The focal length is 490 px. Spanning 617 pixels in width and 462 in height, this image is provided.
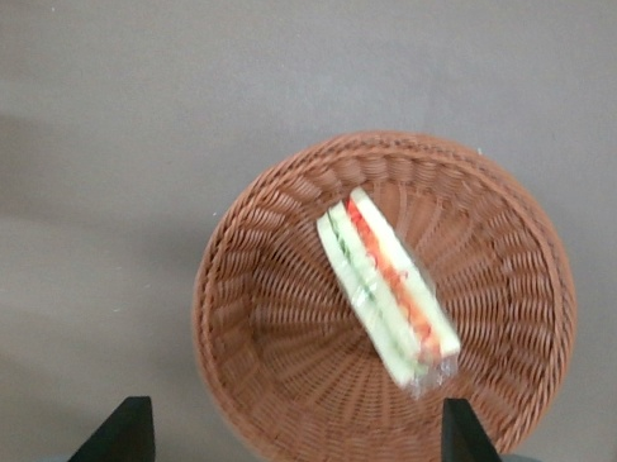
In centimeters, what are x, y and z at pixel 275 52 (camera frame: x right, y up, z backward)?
(-2.6, 14.5, -40.7)

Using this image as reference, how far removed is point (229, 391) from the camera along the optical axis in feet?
1.297

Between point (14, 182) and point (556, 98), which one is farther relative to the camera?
point (14, 182)

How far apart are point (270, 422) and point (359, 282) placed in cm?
15.6

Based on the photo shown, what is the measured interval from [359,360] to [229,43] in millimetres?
286

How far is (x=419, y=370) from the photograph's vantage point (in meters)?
0.291

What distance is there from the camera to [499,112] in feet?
1.308

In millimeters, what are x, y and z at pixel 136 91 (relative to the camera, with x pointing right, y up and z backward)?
(-142, 115, -419)

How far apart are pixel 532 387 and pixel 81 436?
1.325ft

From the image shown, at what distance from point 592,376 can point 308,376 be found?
25.4 centimetres

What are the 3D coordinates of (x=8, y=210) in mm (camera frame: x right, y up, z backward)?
(-259, 17, -441)

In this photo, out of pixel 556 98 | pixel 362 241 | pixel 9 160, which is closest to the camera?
pixel 362 241

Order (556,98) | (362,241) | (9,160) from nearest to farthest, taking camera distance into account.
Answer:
(362,241) → (556,98) → (9,160)

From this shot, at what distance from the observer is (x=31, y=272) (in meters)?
0.446

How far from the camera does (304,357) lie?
16.70 inches

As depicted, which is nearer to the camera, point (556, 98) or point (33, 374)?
point (556, 98)

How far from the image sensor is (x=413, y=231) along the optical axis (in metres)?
0.401

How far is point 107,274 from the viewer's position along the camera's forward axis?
44.1 centimetres

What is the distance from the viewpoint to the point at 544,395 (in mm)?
367

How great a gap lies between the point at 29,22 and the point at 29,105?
66mm

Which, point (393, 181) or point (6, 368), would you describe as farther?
point (6, 368)

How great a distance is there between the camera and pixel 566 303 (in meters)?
0.357

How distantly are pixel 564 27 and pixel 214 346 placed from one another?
1.243 feet
